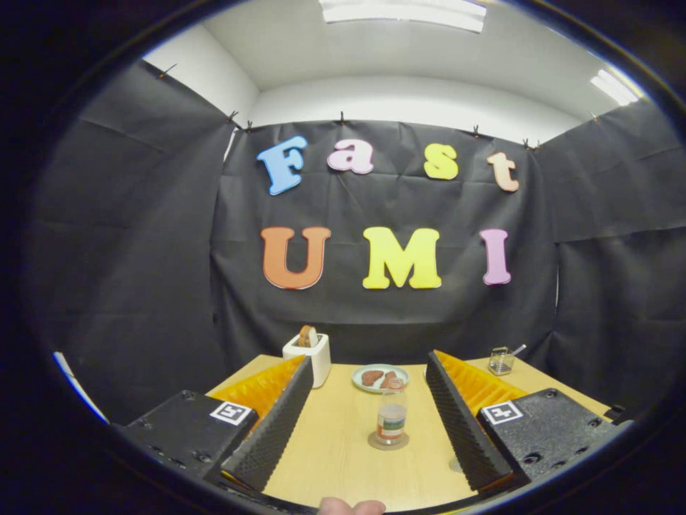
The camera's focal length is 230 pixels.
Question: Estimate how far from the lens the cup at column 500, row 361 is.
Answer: 63.4 centimeters

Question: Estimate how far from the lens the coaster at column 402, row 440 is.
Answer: 35.6 centimeters

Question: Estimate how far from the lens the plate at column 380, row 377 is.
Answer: 71.8 centimeters

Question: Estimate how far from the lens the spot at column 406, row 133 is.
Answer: 114.2 centimeters

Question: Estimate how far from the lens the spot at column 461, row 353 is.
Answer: 91.4 centimeters

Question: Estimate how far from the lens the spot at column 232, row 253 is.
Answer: 101.6 centimeters

